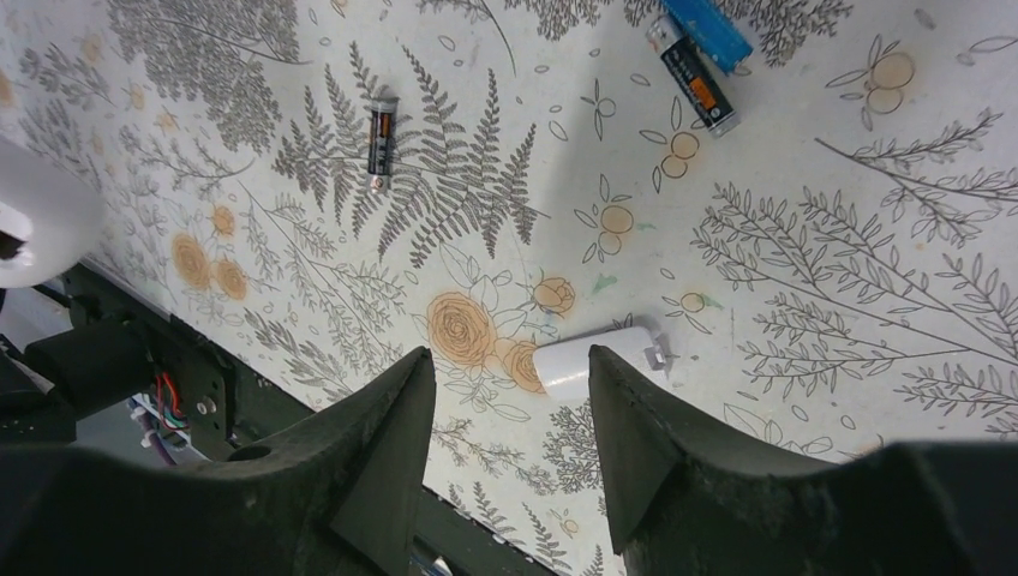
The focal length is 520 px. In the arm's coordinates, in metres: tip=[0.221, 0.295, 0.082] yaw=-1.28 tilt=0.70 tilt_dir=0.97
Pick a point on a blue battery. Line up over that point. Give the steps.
Blue battery: at (712, 30)
Where the gripper would land: (601, 280)
Gap right in the image ≈ 0.035 m
Gap up in the image ≈ 0.090 m
Image right, in the arm's axes = (cos(yaw), sin(yaw)) = (cos(-1.28), sin(-1.28)) = (0.287, -0.958)
Image up, in the arm's axes = (-sin(yaw), cos(yaw)) = (0.958, 0.287)
Move = gap right × image right + gap up × image up = 0.035 × (0.287, -0.958) + 0.090 × (0.958, 0.287) = (0.096, -0.008) m
Target = tip + move = (0.221, 0.295) + (0.096, -0.008) = (0.317, 0.287) m
Length of the move = √(0.096² + (-0.008)²) = 0.096 m
Lined up already (within 0.02 m)? 0.096 ≥ 0.02, so no
